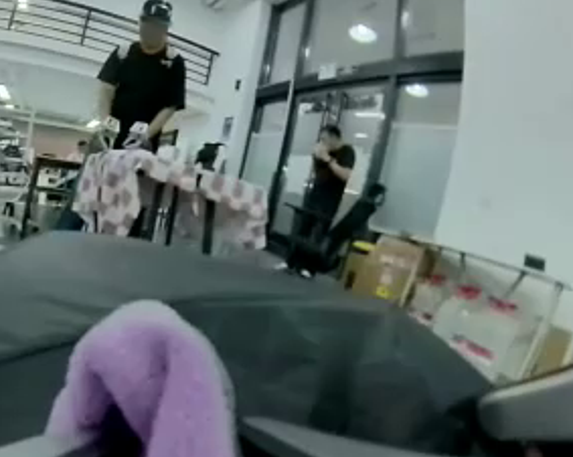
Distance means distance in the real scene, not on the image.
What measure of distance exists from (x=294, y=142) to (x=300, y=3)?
8.461ft

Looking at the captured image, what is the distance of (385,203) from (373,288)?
1505 mm

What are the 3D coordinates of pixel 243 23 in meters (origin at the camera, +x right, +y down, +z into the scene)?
(-0.541, -3.808, 5.260)

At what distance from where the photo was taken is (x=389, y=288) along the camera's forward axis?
241.5 cm

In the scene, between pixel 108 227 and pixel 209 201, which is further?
pixel 209 201

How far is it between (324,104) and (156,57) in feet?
9.993

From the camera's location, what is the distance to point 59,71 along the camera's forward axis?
3804 millimetres

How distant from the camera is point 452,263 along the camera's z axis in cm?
263.8

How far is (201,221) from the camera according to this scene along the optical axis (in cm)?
169.5

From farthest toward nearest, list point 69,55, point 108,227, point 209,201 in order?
point 69,55, point 209,201, point 108,227

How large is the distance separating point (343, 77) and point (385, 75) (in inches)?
23.63

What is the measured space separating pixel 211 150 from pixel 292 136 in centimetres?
131.2

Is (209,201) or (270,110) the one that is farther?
(270,110)

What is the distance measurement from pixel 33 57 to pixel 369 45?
191.79 inches

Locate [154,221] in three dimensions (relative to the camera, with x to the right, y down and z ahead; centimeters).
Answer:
(-58.3, -4.3, 129.4)

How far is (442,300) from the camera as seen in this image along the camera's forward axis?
2275 mm

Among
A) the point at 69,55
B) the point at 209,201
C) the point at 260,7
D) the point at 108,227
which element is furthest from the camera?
the point at 260,7

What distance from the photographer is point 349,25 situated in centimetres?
425.6

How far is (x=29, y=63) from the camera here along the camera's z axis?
11.109ft

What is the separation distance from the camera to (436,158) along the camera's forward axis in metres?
3.367

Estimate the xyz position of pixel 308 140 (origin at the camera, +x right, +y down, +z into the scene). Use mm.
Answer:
(343, -1250, 4519)

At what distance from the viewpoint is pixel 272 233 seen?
4730mm

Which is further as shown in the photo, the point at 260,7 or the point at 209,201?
the point at 260,7
